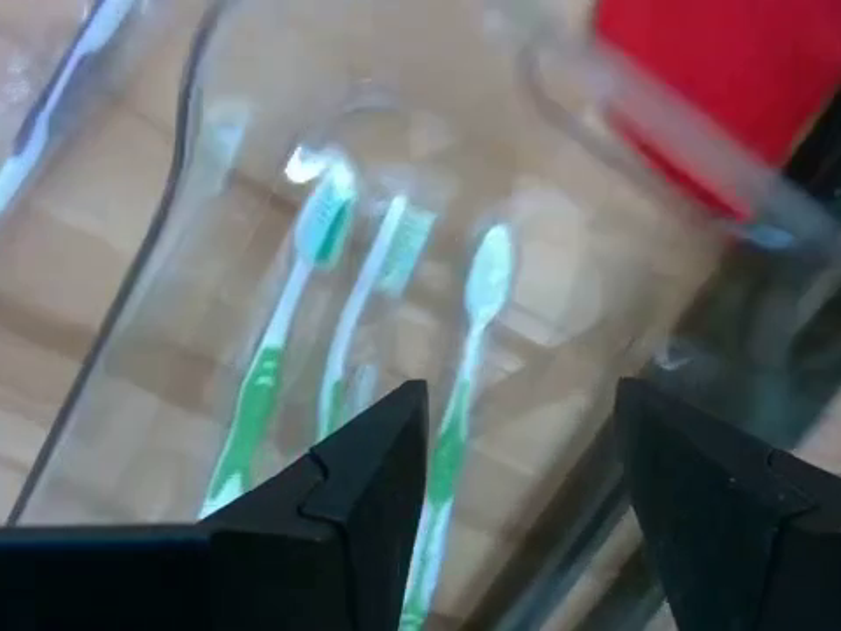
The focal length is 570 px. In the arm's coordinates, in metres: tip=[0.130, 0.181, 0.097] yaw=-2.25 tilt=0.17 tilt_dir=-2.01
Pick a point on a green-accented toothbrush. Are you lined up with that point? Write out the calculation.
Green-accented toothbrush: at (407, 221)
Going straight down, the gripper lands at: (465, 275)
Gap right in the picture ≈ -0.020 m
Gap up in the picture ≈ 0.018 m
Picture right, in the arm's axes = (cos(yaw), sin(yaw)) = (cos(-2.25), sin(-2.25)) = (-0.628, -0.778)
Picture up, in the arm's axes = (-sin(yaw), cos(yaw)) = (0.778, -0.628)
Move = gap right * picture right + gap up * picture up = -0.020 * (-0.628, -0.778) + 0.018 * (0.778, -0.628) = (0.027, 0.004) m
New position = tip + move = (0.130, 0.181) + (0.027, 0.004) = (0.157, 0.185) m
Length of the move = sqrt(0.027^2 + 0.004^2) = 0.027 m
Lined up (within 0.02 m)? 0.027 >= 0.02, so no
